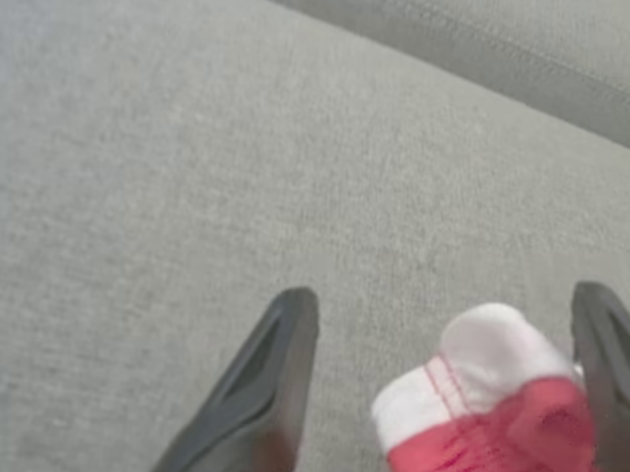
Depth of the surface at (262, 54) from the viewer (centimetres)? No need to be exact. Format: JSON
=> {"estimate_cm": 26}
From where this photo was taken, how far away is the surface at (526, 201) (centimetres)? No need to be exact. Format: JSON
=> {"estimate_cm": 24}
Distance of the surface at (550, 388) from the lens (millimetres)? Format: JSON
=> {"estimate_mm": 96}
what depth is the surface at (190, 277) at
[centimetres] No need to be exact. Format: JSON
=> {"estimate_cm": 17}
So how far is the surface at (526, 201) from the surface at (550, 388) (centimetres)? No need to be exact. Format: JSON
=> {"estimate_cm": 15}
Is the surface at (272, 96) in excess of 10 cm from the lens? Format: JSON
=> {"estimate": true}
